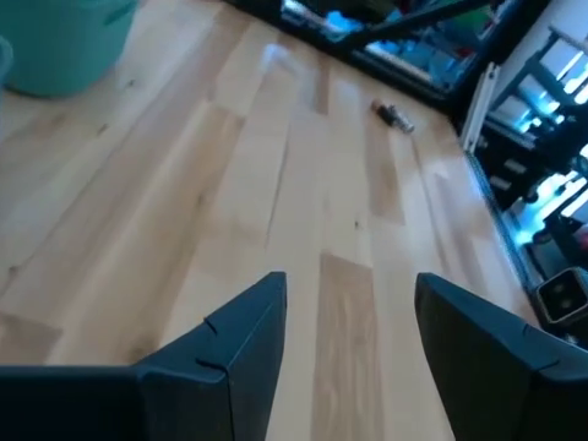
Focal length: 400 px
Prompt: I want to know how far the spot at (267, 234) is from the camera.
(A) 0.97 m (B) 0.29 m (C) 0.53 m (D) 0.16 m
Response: B

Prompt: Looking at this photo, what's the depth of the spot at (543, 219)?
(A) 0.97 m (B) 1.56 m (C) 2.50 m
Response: C

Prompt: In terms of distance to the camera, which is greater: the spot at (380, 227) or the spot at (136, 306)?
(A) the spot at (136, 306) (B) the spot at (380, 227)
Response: B

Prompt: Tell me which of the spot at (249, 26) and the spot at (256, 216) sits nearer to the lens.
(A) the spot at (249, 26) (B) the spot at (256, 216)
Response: B

